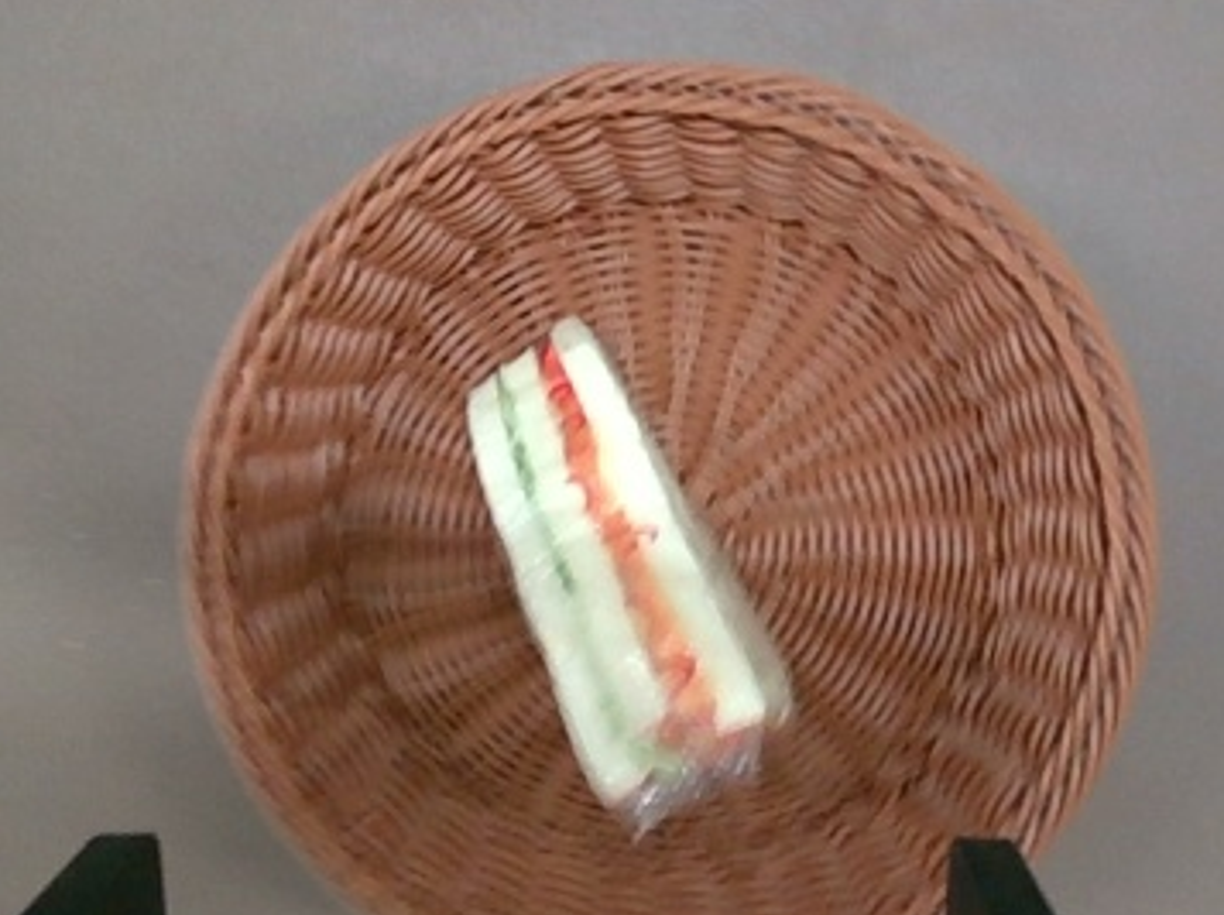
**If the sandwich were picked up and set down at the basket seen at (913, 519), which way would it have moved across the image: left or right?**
right

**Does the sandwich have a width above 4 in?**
No.

